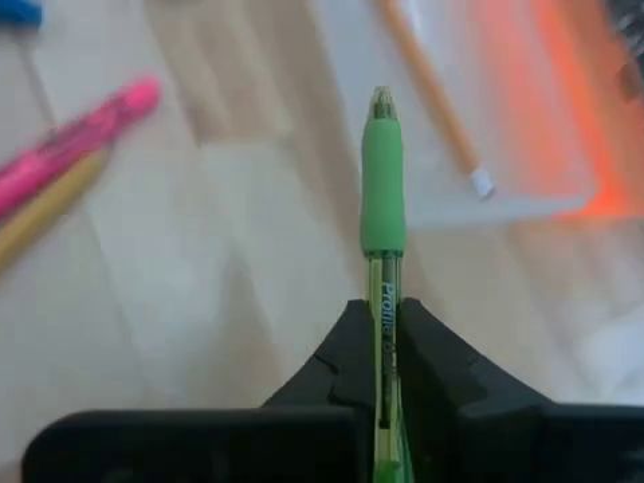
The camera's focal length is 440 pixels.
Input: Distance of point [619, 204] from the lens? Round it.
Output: About 27 centimeters.
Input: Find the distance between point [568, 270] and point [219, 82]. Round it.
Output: About 22 centimeters.
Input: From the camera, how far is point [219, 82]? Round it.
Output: About 18 centimeters.
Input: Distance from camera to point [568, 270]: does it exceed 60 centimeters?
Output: No.
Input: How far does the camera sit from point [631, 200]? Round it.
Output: About 27 centimeters.
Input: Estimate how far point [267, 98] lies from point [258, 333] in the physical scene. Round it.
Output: About 10 centimeters.
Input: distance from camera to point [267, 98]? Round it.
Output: About 19 centimeters.
